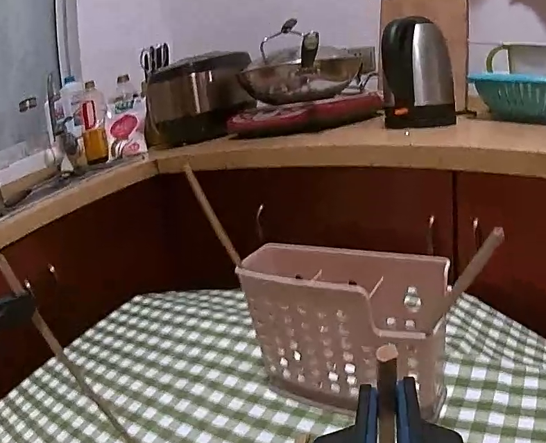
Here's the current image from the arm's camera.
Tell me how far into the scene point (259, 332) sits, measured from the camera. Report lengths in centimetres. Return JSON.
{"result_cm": 41.3}
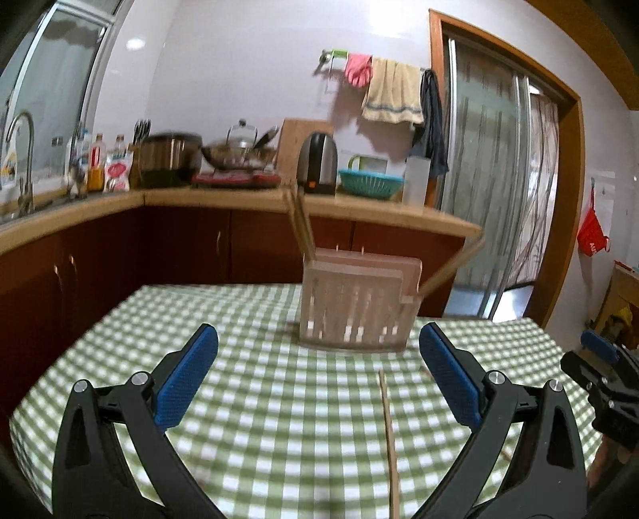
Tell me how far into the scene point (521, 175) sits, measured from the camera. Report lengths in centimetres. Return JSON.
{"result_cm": 120.0}
